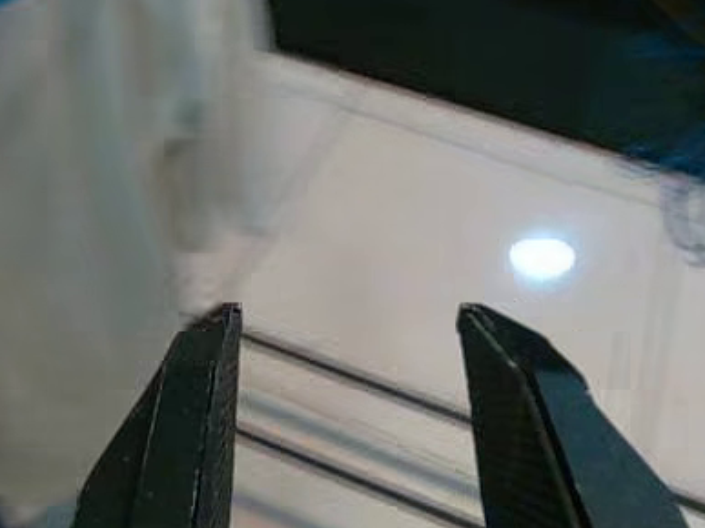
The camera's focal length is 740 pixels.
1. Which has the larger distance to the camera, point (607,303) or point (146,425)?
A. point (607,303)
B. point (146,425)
A. point (607,303)
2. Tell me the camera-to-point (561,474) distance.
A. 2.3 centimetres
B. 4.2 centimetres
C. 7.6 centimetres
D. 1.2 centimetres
C. 7.6 centimetres
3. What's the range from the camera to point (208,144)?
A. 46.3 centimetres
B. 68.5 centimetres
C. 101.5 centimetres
A. 46.3 centimetres
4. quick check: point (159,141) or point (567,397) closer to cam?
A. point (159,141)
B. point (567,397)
B. point (567,397)
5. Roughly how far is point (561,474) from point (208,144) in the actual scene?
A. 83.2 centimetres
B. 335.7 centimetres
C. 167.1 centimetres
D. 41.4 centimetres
D. 41.4 centimetres
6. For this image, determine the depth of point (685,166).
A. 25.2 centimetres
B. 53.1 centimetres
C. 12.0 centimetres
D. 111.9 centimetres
D. 111.9 centimetres
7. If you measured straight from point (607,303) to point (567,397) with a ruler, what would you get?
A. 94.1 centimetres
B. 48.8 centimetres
A. 94.1 centimetres
